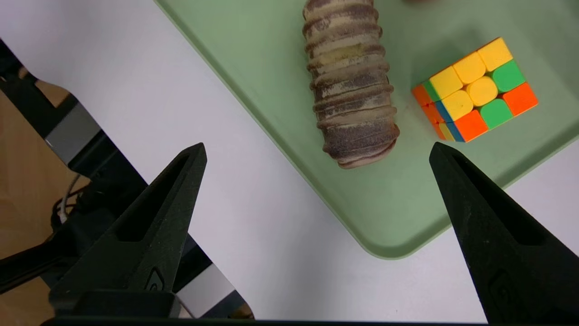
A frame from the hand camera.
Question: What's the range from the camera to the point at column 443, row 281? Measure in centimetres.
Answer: Roughly 28.6 cm.

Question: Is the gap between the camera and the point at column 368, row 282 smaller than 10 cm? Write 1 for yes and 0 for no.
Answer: 0

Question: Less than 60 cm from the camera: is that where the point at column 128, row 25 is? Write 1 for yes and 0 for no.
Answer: 1

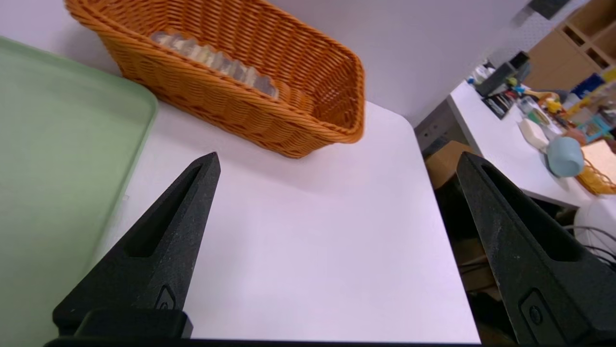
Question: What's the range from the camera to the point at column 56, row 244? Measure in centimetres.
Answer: Roughly 22.4 cm.

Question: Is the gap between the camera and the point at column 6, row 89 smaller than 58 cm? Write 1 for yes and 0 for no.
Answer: 1

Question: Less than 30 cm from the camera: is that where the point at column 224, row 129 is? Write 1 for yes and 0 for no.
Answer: 0

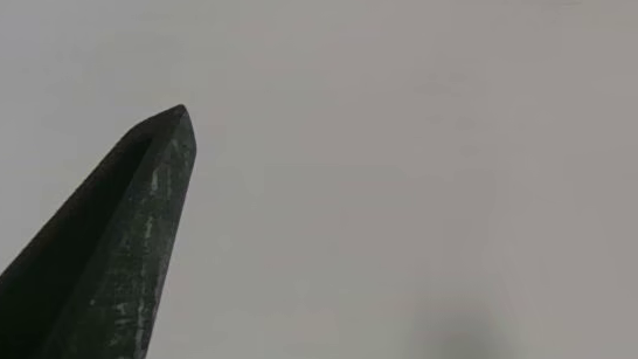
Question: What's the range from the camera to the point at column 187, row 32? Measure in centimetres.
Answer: Roughly 30.5 cm.

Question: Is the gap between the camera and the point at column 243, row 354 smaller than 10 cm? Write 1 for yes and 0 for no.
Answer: 0

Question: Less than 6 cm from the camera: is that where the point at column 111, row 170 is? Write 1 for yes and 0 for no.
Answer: 0

